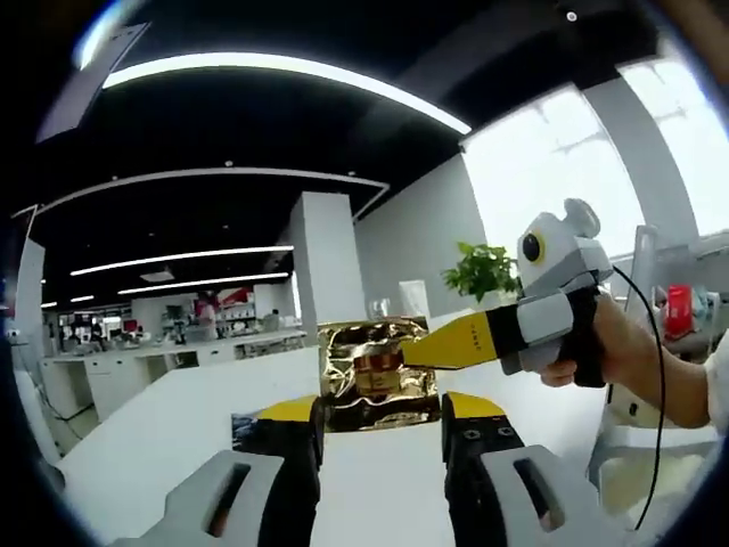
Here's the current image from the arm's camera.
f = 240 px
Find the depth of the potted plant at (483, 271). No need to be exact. ~0.9 m
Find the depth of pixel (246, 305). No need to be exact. ~4.7 m
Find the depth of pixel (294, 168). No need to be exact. ~2.5 m
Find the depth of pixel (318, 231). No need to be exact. ~3.0 m
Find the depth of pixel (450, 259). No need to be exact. ~2.8 m
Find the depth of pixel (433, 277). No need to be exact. ~3.0 m
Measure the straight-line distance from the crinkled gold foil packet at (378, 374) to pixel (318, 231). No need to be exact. ~3.1 m
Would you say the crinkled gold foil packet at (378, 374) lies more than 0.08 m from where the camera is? Yes
